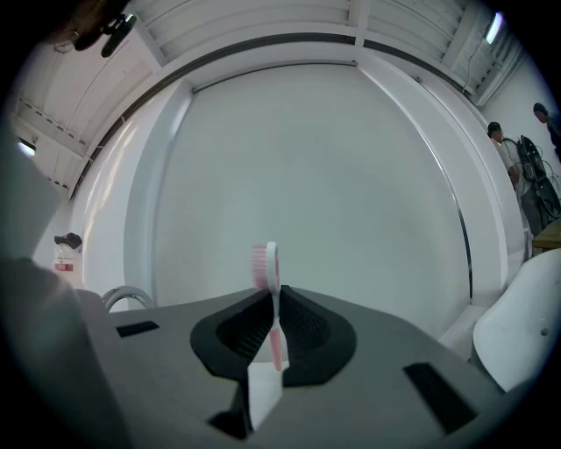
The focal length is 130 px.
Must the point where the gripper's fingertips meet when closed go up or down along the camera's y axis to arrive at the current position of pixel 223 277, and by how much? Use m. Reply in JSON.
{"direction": "down", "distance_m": 0.121}

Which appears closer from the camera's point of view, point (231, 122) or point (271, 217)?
point (271, 217)

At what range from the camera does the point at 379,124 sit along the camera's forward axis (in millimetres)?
517

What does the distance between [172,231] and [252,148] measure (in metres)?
0.472

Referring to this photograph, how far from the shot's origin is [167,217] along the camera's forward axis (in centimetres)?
45.9

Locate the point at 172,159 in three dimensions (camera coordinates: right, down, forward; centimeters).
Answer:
(-58.5, -34.3, 54.8)

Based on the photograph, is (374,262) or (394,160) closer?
(374,262)

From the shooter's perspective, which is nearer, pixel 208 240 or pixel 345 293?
pixel 345 293

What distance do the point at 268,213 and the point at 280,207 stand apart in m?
0.043

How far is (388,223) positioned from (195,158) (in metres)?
0.852

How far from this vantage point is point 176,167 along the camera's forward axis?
20.73 inches

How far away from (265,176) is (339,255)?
36.9cm

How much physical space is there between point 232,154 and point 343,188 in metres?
0.460

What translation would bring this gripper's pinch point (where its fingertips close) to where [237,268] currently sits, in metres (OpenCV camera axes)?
(-0.129, 0.090, 0.284)

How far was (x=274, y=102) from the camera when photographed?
587 mm

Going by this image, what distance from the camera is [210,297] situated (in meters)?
0.369

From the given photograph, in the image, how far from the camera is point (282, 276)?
37.7 cm

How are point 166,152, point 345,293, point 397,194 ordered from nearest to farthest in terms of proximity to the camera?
point 345,293 → point 397,194 → point 166,152

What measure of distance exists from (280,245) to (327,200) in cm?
21.8

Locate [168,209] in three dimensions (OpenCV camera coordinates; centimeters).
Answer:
(-48.6, -6.1, 46.8)

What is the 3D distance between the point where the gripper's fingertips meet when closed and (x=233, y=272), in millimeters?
332

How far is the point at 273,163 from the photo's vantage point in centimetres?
47.6

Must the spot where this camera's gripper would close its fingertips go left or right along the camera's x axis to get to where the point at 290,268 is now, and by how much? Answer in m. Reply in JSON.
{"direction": "right", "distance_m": 0.035}

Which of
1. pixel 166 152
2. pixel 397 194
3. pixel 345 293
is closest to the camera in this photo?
pixel 345 293

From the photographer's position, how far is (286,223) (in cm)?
41.7

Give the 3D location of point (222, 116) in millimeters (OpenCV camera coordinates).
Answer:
(-336, -608, 592)

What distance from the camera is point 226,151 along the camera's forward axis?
0.512 metres
